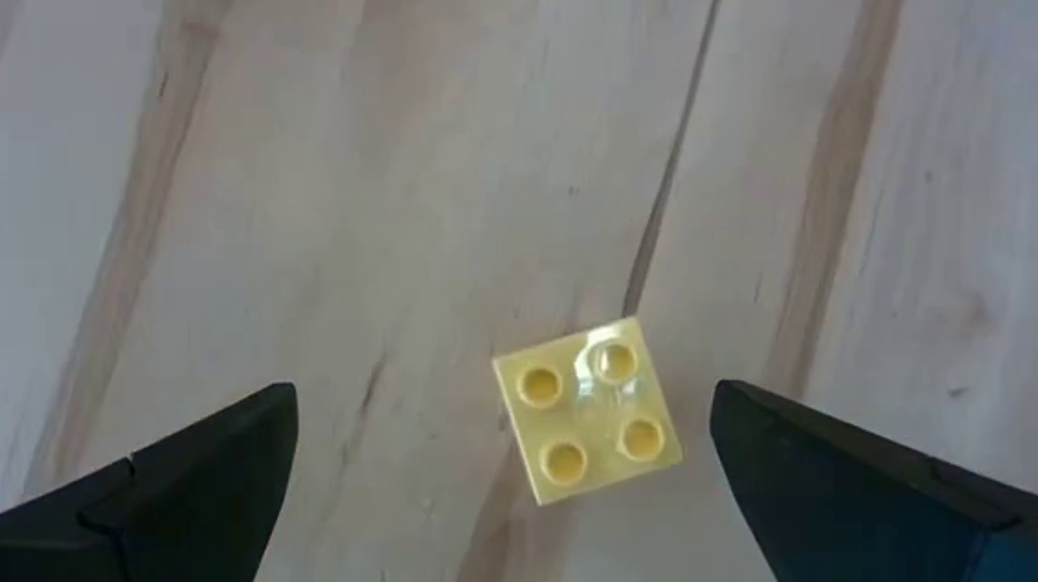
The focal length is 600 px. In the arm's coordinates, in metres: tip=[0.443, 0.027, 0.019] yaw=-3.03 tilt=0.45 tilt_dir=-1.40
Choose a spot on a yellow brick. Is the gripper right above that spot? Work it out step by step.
Yellow brick: at (579, 380)
Going straight down, the gripper lands at: (506, 400)
Offset right in the picture ~ 0.016 m
Offset up in the picture ~ 0.004 m
Picture right, in the arm's axes = (cos(yaw), sin(yaw)) = (cos(-3.03), sin(-3.03)) = (-0.994, -0.111)
Picture up, in the arm's axes = (-sin(yaw), cos(yaw)) = (0.111, -0.994)
Move = offset right * picture right + offset up * picture up = 0.016 * (-0.994, -0.111) + 0.004 * (0.111, -0.994) = (-0.015, -0.006) m
New position = tip + move = (0.443, 0.027) + (-0.015, -0.006) = (0.428, 0.021) m
Distance to move = sqrt((-0.015)**2 + (-0.006)**2) = 0.016 m
Lined up (within 0.02 m)? 0.016 < 0.02, so yes
